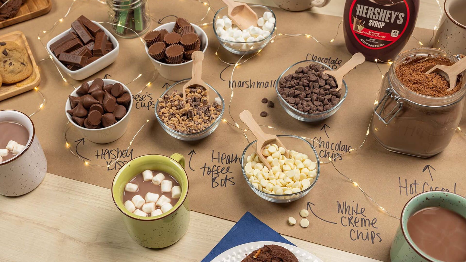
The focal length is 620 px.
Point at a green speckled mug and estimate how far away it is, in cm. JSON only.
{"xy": [163, 222], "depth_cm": 74.7}
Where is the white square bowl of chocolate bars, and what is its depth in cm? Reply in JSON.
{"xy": [84, 49], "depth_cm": 95.1}
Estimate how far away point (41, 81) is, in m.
0.964
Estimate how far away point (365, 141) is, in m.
0.890
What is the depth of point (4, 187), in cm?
81.6
